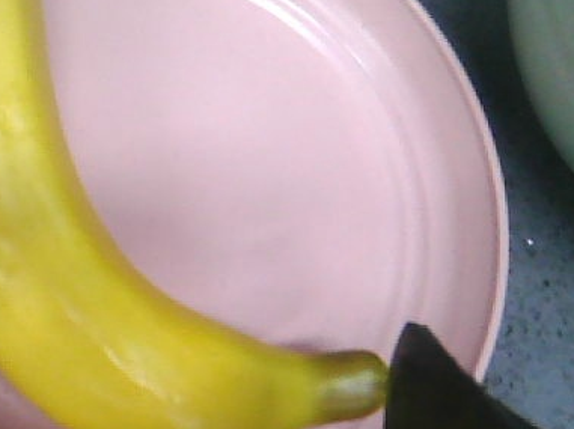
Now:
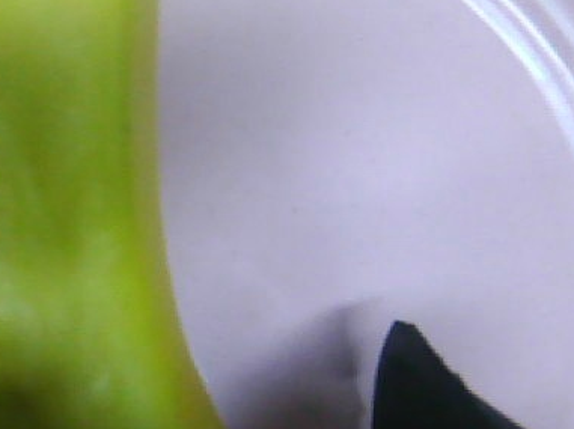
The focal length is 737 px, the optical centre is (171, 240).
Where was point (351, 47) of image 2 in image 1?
[222, 56]
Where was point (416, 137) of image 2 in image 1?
[269, 111]
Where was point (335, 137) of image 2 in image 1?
[215, 112]
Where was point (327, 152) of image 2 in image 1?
[211, 122]
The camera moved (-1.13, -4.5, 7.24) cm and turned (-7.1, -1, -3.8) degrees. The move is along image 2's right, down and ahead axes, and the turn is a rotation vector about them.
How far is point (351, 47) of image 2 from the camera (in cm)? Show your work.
Same point in image 1: (222, 56)
Lens distortion: small
With the camera's turn undone = (222, 56) rotated by (7.1, 1, 3.8) degrees = (253, -40)
Parallax in x = 253 - 351 = -98 px
Pixels from centre = 253 - 171 = 82 px
Depth = (focal length * move right - pixels from centre * move ahead) / parallax = (737 * (-1.13) - 82 * 7.24) / (-98) = (-832.81 - 593.68) / (-98) = -1426.49 / (-98) = 14.6 cm
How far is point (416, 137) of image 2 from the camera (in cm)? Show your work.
Same point in image 1: (269, 111)
Lens distortion: small
With the camera's turn undone = (269, 111) rotated by (7.1, 1, 3.8) degrees = (297, 21)
Parallax in x = 297 - 416 = -119 px
Pixels from centre = 297 - 171 = 126 px
Depth = (focal length * move right - pixels from centre * move ahead) / parallax = (737 * (-1.13) - 126 * 7.24) / (-119) = (-832.81 - 912.24) / (-119) = -1745.05 / (-119) = 14.7 cm
